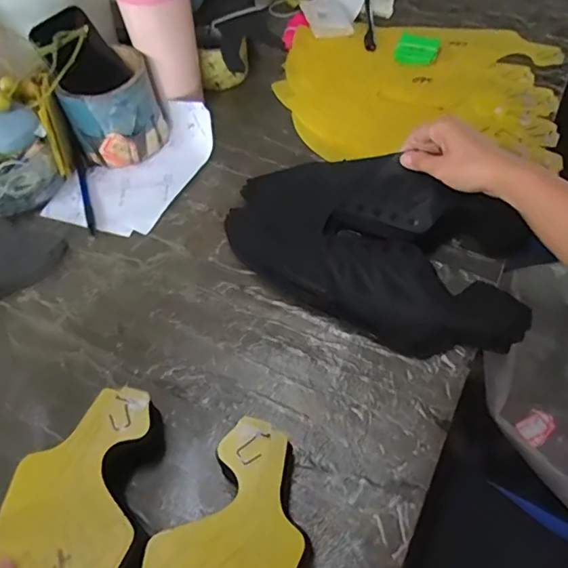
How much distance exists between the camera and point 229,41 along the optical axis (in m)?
0.670

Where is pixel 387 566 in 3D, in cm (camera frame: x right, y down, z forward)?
(7.7, 21.1, 39.4)

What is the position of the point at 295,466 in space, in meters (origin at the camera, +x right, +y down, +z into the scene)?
(0.010, 0.154, 0.442)

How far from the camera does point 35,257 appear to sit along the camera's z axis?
0.576 meters

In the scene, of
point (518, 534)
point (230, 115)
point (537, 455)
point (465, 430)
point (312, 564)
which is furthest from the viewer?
point (465, 430)

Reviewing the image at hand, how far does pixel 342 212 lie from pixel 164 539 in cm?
35.7

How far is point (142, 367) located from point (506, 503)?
1.301 ft

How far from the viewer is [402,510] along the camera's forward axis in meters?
0.417

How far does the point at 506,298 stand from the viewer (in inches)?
19.92

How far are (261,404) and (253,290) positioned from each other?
0.407 feet

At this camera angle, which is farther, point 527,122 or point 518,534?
point 527,122

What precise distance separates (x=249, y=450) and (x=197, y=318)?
0.162 metres

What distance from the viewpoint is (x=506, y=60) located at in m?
0.737

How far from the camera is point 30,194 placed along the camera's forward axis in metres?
0.613

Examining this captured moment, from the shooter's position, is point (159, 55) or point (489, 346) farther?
point (159, 55)

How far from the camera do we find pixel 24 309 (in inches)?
21.41

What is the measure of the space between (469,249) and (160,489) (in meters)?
0.380

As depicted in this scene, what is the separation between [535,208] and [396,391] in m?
0.202

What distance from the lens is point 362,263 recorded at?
0.531 meters

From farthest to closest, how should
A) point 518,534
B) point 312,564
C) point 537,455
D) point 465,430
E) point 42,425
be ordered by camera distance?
point 465,430 → point 537,455 → point 518,534 → point 42,425 → point 312,564

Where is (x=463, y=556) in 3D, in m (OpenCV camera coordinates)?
(0.183, 0.278, 0.536)

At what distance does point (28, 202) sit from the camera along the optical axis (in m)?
0.611

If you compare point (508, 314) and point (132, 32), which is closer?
point (508, 314)
